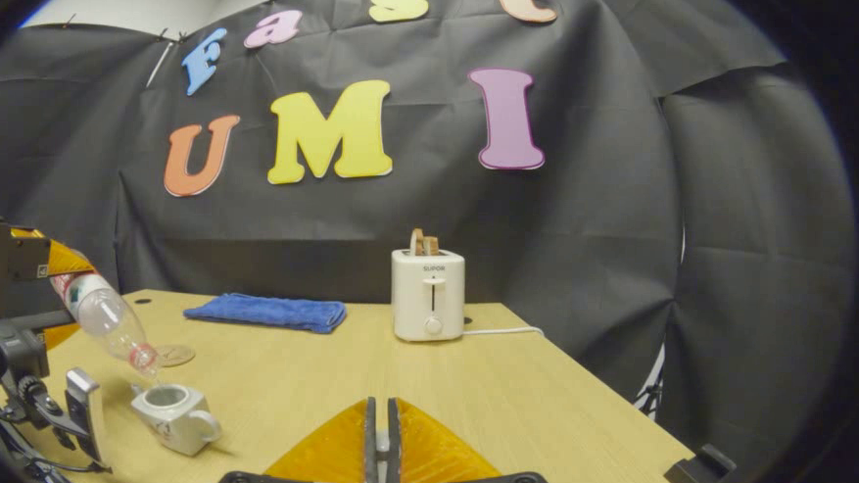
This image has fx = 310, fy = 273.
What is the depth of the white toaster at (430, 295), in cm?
53.7
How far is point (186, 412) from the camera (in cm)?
18.4
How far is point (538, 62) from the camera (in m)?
0.568
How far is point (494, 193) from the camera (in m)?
0.673
